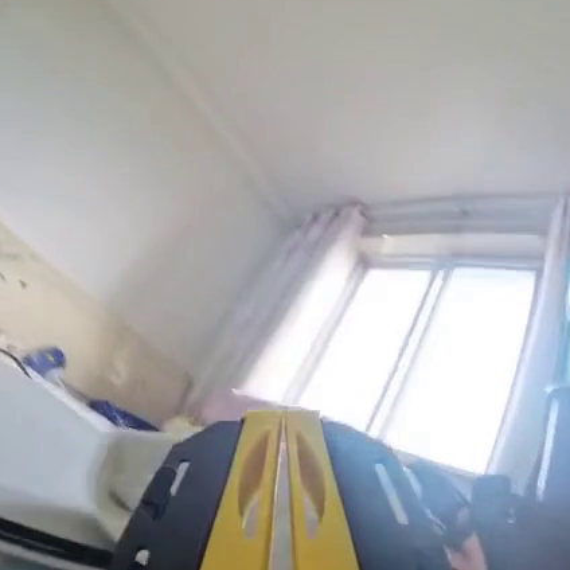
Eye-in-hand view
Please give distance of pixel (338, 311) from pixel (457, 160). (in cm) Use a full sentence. A string stretched from pixel (338, 311) to pixel (457, 160) would measure 161 centimeters.
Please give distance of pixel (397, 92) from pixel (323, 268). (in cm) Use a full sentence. A string stretched from pixel (397, 92) to pixel (323, 268) would measure 152 centimeters.
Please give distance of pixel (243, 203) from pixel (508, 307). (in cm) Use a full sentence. A string stretched from pixel (243, 203) to pixel (508, 307) would measure 260 centimeters.
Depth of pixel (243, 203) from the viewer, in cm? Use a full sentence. The depth of pixel (243, 203) is 384 centimeters.
